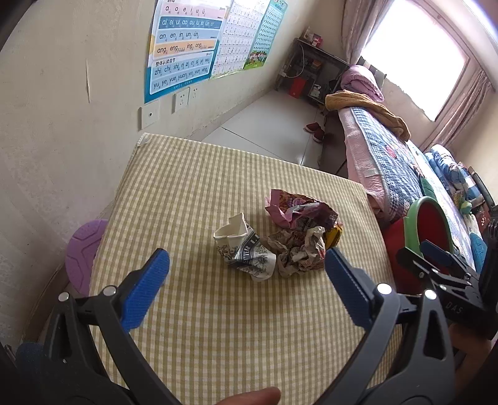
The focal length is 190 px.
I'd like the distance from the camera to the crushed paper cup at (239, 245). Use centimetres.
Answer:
I'd estimate 22.3 centimeters.
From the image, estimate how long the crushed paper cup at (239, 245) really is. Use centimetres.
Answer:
Probably 8.8 centimeters.
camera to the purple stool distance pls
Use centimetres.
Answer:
Maybe 38.3 centimeters.
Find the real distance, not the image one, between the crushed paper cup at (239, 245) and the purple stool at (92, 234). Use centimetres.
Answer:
The distance is about 44.0 centimeters.
